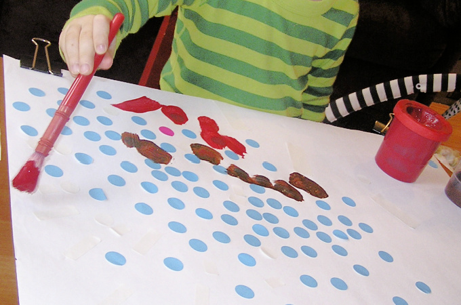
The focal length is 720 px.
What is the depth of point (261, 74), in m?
0.968
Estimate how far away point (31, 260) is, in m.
0.541
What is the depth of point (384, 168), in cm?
82.9
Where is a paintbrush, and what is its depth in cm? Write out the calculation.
Pixel: (59, 121)
Edge pixels: (19, 189), (122, 14)
Span in the image = sqrt((122 - 19)**2 + (189 - 14)**2) = 203 px
Actual span ~ 17.1 cm
Distance = focal length * actual span / span in the image = 720 * 17.1 / 203 = 60.7 cm
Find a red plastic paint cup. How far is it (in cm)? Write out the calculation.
Pixel: (411, 140)
Edge pixels: (391, 176), (429, 108)
Span in the image = sqrt((429 - 391)**2 + (176 - 108)**2) = 78 px
Actual span ~ 8.9 cm
Distance = focal length * actual span / span in the image = 720 * 8.9 / 78 = 82.2 cm
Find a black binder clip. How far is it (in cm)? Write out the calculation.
Pixel: (41, 62)
Edge pixels: (32, 38), (59, 76)
Span in the image = sqrt((59 - 32)**2 + (76 - 38)**2) = 47 px
Actual span ~ 4.7 cm
Distance = focal length * actual span / span in the image = 720 * 4.7 / 47 = 72.0 cm
